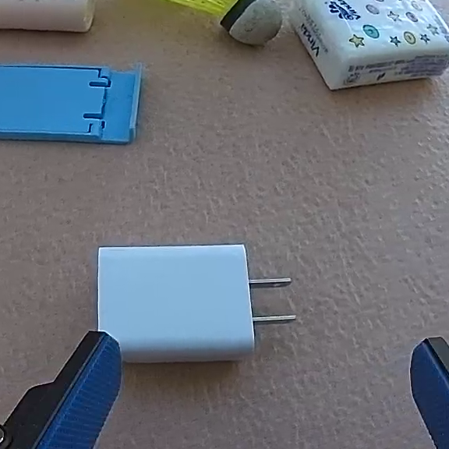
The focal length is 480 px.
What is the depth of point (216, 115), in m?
0.198
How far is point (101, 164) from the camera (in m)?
0.176
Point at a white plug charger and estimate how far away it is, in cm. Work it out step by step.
Pixel: (175, 302)
Endpoints: (194, 245), (197, 361)
Apparent span = √((197 - 194)² + (361 - 245)²) = 116 px
Actual span ≈ 3.5 cm
Distance from the camera = focal length × actual span / apparent span = 480 × 3.5 / 116 = 14.5 cm
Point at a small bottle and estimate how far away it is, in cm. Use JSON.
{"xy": [22, 10], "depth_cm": 18.2}
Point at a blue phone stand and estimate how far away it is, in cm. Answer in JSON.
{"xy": [46, 104], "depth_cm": 17.6}
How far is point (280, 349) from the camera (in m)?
0.162
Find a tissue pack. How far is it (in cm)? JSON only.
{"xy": [373, 33], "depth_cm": 20.4}
